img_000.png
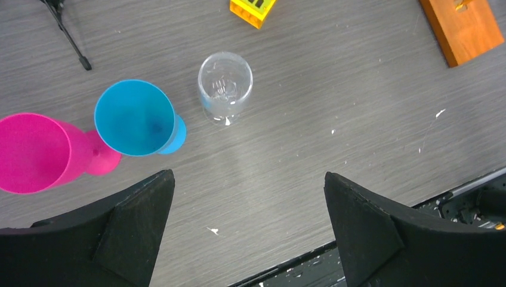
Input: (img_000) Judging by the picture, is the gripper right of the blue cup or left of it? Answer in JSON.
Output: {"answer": "right"}
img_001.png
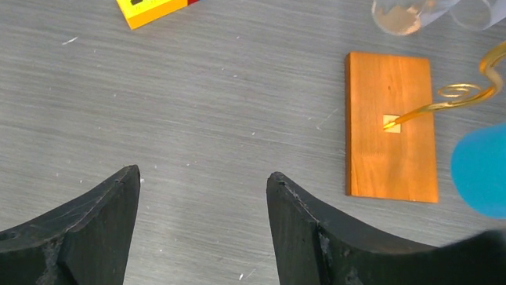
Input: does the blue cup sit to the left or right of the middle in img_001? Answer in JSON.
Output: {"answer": "right"}
